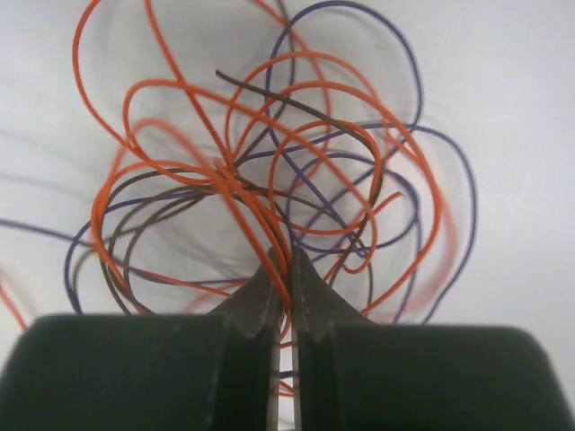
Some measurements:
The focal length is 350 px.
**Question:** depth from camera for the surface at [209, 94]
Options: 64in | 29in | 13in | 6in
**Answer:** 6in

**Question:** What distance separates the surface at [173, 109] from the camera?
Options: 13in | 3in | 6in
**Answer:** 6in

**Question:** how far apart the surface at [208, 218] and the surface at [447, 64]
Options: 2in | 5in
**Answer:** 5in

